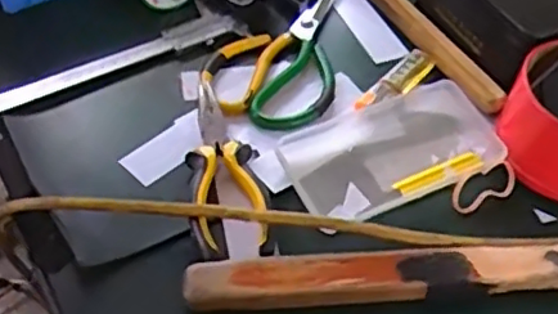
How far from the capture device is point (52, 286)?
0.450m

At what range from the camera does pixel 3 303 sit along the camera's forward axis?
121.1 cm

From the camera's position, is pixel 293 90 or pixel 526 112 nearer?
pixel 526 112

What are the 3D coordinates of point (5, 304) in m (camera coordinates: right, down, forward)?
(-0.462, 0.249, 1.209)

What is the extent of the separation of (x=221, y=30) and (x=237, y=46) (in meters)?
0.025

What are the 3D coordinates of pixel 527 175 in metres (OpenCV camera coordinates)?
(0.175, 0.013, 0.513)

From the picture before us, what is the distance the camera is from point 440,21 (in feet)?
1.994

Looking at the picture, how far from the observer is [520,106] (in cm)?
51.1

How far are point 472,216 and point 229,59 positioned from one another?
0.226m

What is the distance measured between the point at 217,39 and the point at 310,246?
0.704 ft

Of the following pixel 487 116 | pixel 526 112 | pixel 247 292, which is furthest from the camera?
pixel 487 116

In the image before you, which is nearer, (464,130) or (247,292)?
(247,292)

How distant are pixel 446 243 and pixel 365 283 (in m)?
0.062

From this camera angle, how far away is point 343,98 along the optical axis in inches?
21.67

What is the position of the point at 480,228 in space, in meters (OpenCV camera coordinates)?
(0.137, 0.048, 0.493)

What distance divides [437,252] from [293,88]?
186 millimetres

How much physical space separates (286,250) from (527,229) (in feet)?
0.559

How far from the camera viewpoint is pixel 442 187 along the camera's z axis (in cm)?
50.4

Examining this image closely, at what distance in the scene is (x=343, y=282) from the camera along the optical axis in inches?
17.06

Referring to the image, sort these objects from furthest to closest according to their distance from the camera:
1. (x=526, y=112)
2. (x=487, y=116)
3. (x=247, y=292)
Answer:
(x=487, y=116) → (x=526, y=112) → (x=247, y=292)

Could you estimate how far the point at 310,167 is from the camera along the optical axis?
507 millimetres

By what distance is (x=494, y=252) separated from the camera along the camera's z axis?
0.456 meters
